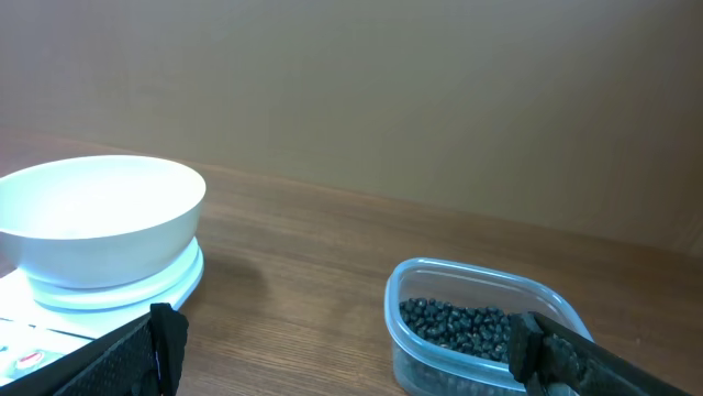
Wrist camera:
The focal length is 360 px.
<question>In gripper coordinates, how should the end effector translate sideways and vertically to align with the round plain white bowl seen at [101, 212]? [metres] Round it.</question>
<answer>0.27 meters to the left, 0.10 meters down.</answer>
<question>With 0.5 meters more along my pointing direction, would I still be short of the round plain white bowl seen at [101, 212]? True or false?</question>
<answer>False.</answer>
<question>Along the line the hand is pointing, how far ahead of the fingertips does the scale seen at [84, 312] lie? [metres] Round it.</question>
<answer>0.15 meters.</answer>
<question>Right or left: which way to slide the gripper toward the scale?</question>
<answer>Left.</answer>
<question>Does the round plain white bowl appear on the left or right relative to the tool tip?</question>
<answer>Left.</answer>
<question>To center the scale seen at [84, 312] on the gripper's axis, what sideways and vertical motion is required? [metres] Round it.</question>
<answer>0.22 meters to the left, 0.13 meters down.</answer>
